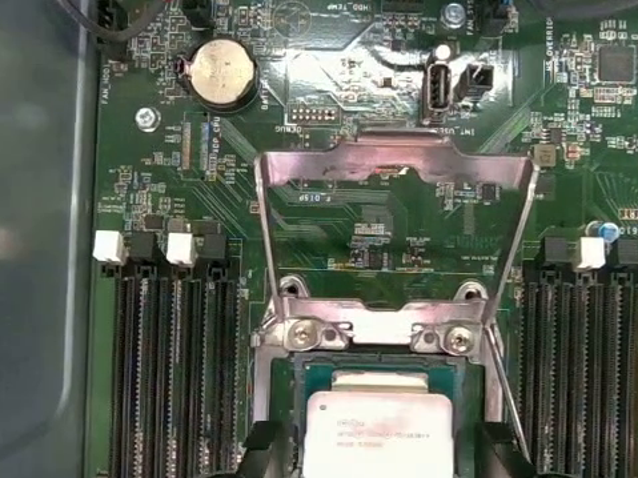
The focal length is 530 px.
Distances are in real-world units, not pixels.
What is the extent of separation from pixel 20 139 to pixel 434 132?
11.4cm

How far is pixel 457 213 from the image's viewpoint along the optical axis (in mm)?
161

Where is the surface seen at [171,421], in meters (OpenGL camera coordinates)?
(-0.045, -0.056, -0.164)

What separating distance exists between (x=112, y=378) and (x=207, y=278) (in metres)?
0.042

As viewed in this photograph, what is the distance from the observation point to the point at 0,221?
0.424 ft

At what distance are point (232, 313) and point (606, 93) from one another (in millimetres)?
135

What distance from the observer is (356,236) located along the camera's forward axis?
0.163m

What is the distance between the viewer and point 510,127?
0.161m

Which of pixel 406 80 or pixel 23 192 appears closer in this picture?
pixel 23 192

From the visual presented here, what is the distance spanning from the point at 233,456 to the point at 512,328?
9.4 cm

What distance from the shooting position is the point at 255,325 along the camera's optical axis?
0.535 feet

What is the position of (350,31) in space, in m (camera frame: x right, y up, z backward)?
(0.010, 0.065, -0.164)

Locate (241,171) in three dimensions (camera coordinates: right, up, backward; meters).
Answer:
(-0.024, 0.021, -0.165)

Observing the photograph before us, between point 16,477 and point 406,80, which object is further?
point 406,80

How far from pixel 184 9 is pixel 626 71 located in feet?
0.448

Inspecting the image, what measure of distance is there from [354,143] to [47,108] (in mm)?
86

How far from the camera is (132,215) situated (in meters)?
0.167

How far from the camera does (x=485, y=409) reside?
158 millimetres

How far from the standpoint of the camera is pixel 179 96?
167 mm

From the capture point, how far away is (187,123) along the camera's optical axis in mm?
167
